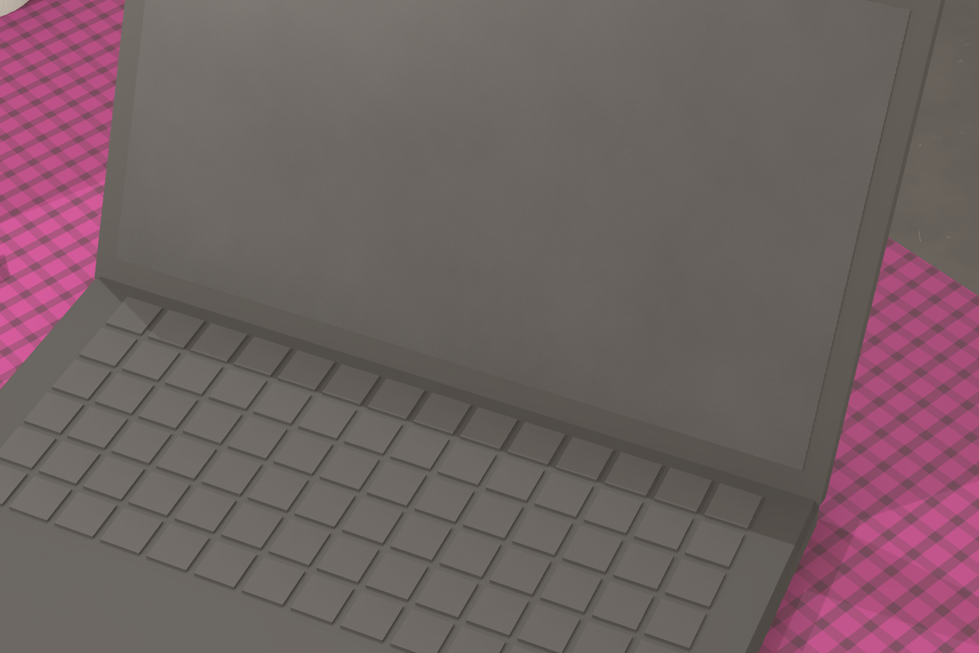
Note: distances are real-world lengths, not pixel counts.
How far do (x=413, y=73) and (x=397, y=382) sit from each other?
116 millimetres

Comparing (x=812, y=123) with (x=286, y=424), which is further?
(x=286, y=424)

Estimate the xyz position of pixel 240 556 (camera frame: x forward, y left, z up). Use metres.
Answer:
(0.743, 0.087, -0.080)

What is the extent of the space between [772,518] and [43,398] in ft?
0.899

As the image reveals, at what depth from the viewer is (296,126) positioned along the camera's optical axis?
799 millimetres

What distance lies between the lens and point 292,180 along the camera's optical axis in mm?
805

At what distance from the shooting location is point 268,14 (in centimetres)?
79.2

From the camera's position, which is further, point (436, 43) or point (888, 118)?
point (436, 43)

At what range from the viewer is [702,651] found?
2.330 feet

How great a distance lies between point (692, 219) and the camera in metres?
0.748

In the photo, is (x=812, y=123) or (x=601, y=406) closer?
(x=812, y=123)

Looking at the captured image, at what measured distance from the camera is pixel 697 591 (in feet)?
2.386

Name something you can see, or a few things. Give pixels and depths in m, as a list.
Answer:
- laptop [459,326]: 0.794 m

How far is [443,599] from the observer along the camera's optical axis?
728mm

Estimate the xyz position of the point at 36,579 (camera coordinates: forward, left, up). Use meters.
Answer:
(0.739, 0.157, -0.087)

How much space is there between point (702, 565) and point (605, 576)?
0.111 feet

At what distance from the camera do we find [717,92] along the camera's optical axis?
733mm
